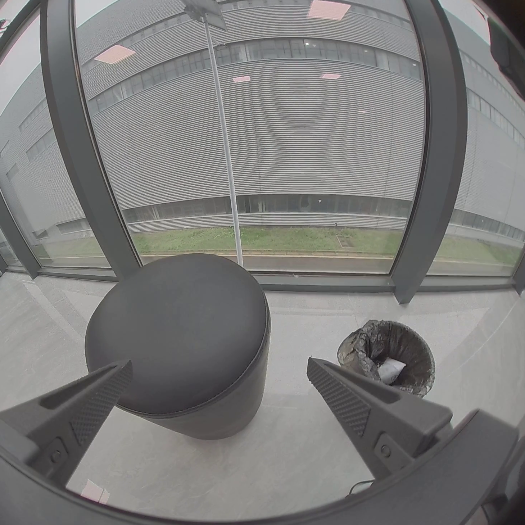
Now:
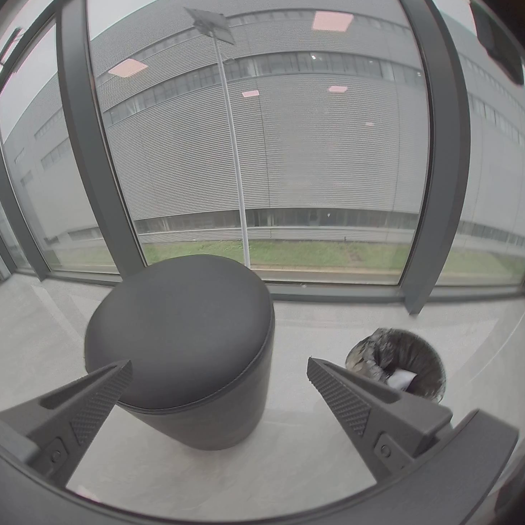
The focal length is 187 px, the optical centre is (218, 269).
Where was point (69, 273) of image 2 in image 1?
[60, 269]
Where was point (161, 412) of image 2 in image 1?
[166, 416]
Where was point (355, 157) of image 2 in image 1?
[349, 145]
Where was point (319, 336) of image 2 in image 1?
[312, 323]
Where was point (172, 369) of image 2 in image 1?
[174, 375]
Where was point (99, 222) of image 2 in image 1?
[87, 215]
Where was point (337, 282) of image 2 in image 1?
[329, 268]
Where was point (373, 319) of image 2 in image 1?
[364, 308]
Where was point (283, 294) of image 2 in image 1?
[276, 284]
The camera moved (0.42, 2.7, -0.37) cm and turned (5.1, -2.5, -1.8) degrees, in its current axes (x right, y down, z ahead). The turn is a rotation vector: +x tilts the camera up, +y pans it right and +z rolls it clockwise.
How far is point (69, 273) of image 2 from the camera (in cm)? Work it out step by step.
In image 1: (60, 269)
Lens distortion: too large to triangulate
Estimated depth ≈ 141.3 cm
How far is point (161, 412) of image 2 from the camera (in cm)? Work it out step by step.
In image 1: (166, 416)
Lens distortion: too large to triangulate
Estimated depth ≈ 16.3 cm
